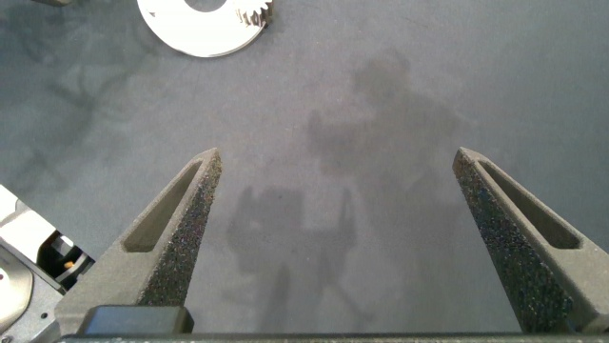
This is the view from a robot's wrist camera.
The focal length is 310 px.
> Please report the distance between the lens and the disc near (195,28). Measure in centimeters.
31.5
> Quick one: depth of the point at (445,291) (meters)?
0.330
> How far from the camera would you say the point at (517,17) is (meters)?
0.350
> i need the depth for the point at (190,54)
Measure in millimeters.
316
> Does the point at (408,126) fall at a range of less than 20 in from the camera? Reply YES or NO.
YES
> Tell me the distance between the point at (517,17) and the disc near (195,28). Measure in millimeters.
357
